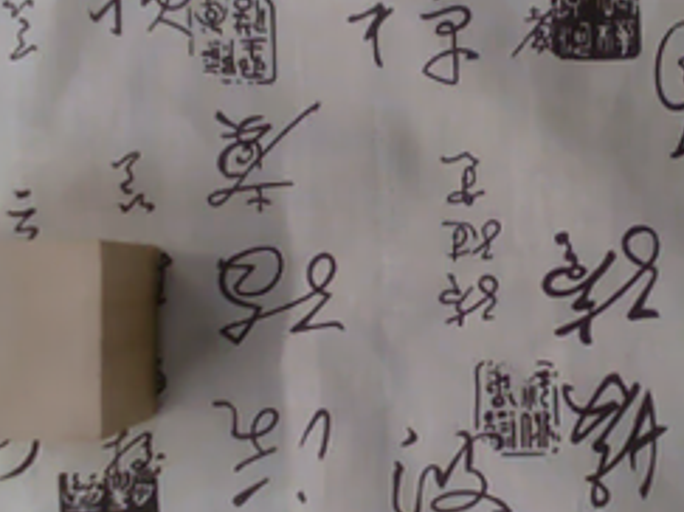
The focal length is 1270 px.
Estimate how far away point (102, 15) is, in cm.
41.8
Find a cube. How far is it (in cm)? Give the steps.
Position in the image: (21, 313)
Edges: (25, 240), (25, 437)
Size in pixels = 437 - 240 = 197 px
True size: about 5.6 cm
Distance = focal length * true size / size in pixels = 1270 * 5.6 / 197 = 36.1 cm
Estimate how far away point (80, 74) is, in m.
0.42
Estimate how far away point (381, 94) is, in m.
0.42
